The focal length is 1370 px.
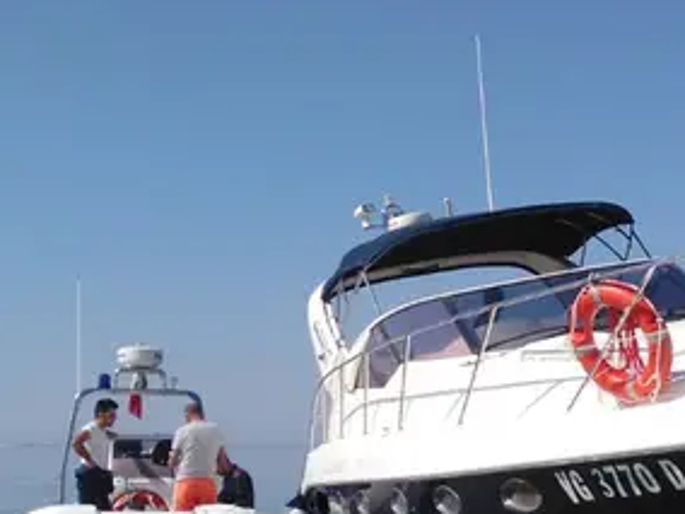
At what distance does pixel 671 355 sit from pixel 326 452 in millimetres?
4759

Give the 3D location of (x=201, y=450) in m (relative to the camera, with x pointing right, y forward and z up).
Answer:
(-1.35, 13.66, -1.89)

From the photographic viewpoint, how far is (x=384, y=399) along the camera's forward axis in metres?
11.3

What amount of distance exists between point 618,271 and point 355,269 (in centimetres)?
411

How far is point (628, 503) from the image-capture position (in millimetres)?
8127

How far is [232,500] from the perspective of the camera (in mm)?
15319

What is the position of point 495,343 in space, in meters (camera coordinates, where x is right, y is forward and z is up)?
(1.21, 10.78, -0.69)

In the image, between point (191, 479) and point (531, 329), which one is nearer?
point (531, 329)

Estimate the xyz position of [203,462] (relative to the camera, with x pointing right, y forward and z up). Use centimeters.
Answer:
(-132, 1363, -200)

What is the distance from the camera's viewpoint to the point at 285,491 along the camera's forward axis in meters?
41.6

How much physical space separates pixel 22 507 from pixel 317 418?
21386mm

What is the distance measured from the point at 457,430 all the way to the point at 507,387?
1.53ft

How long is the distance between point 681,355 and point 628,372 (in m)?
0.83

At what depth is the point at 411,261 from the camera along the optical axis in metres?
13.5

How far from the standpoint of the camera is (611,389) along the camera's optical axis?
8.59 meters

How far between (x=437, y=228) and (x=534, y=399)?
3638mm

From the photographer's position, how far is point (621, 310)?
9115mm

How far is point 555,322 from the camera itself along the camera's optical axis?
1078 centimetres

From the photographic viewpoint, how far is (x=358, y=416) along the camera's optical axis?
1220cm
